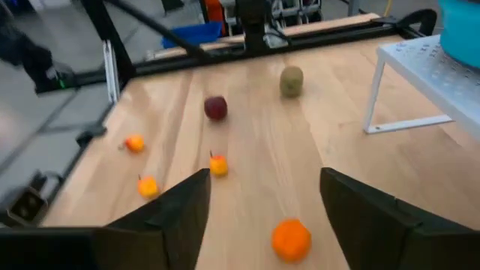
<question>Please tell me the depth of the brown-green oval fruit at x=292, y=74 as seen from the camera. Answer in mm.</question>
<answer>~465 millimetres.</answer>
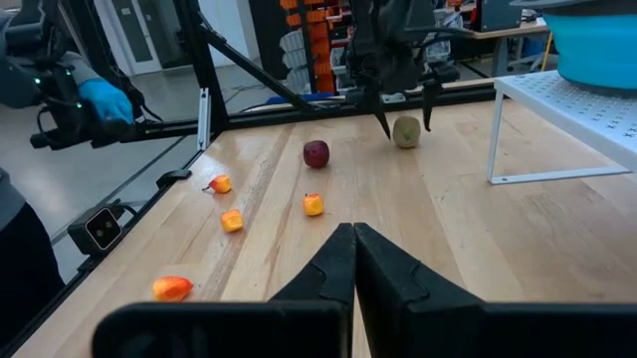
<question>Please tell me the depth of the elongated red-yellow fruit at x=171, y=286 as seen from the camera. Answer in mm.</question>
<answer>~316 millimetres.</answer>
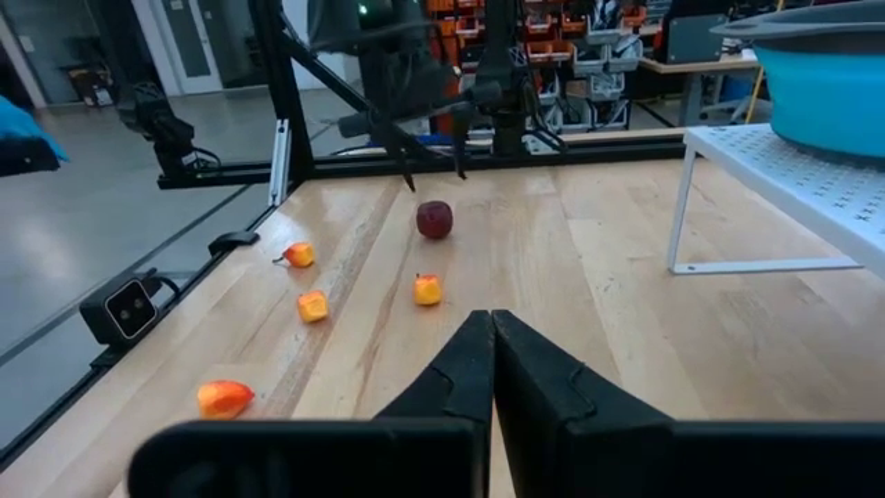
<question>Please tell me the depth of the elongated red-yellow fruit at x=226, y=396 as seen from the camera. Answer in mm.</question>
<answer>~313 millimetres.</answer>
